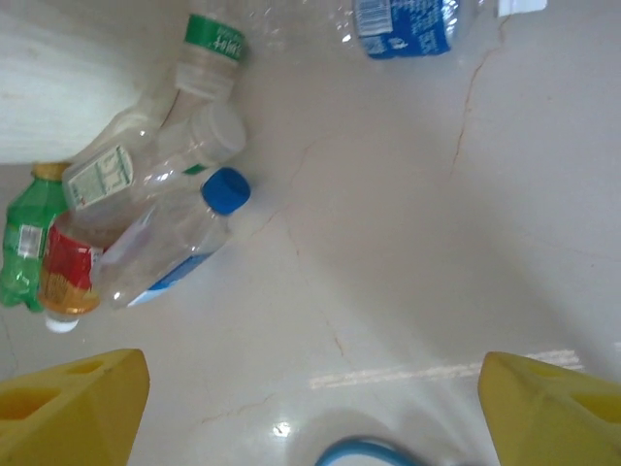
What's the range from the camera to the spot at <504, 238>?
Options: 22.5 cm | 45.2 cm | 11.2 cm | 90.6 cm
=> 22.5 cm
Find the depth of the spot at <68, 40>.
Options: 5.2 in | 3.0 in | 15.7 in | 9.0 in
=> 9.0 in
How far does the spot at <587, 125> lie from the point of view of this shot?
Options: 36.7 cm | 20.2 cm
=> 20.2 cm
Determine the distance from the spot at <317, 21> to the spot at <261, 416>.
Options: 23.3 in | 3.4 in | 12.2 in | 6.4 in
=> 12.2 in
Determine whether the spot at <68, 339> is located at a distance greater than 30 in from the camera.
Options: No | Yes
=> No
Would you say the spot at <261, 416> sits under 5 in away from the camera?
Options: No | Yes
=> No
